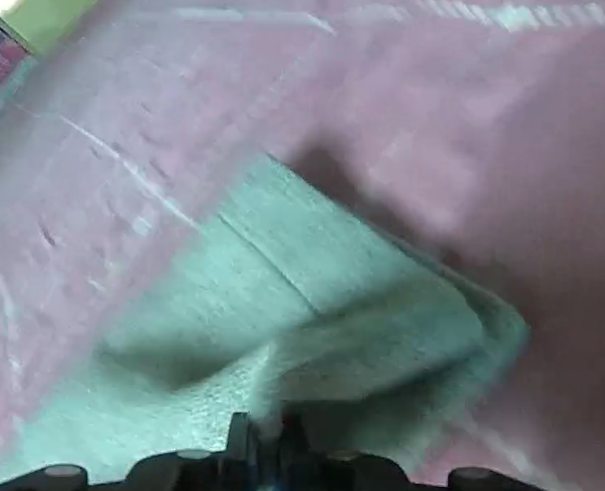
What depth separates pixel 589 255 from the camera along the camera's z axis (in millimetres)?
164

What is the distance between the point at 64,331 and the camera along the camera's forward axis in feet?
1.100

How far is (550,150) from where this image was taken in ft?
0.642

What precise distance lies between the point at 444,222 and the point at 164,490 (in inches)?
5.87

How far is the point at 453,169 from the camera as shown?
0.219 metres

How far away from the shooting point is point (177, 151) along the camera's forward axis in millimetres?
378

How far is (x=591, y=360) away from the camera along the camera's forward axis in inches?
5.73

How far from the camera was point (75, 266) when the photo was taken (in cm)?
37.8

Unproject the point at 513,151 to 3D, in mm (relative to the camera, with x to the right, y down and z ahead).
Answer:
(74, -33, 206)

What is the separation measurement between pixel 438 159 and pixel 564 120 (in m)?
0.051

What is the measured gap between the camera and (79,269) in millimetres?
371

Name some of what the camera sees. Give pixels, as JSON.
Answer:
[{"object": "pants", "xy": [282, 292]}]

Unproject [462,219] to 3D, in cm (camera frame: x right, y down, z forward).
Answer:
(5.4, -0.9, 20.2)
